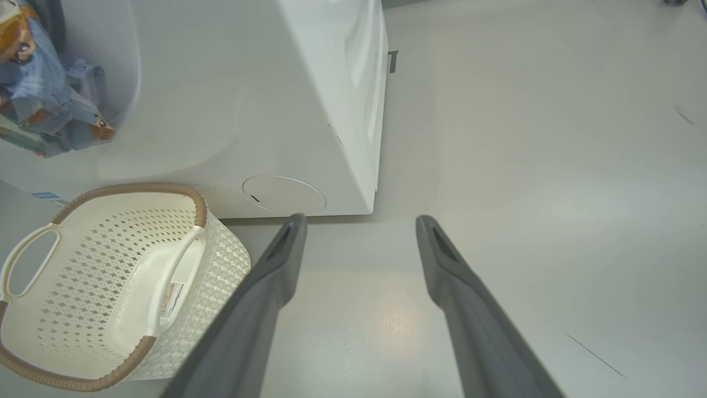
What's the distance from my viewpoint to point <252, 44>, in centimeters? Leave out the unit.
20.7
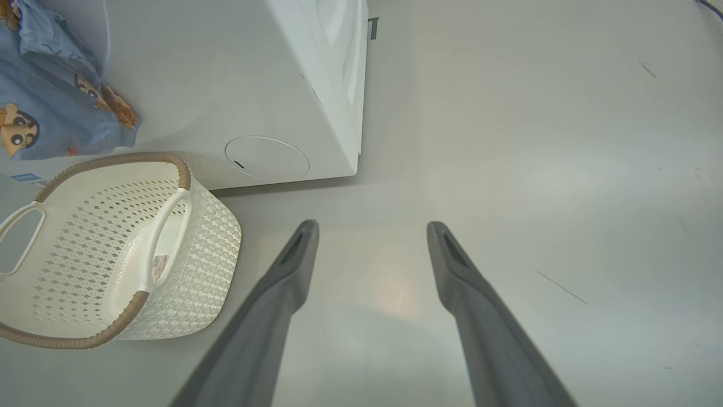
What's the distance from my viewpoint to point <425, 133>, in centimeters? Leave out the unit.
45.9
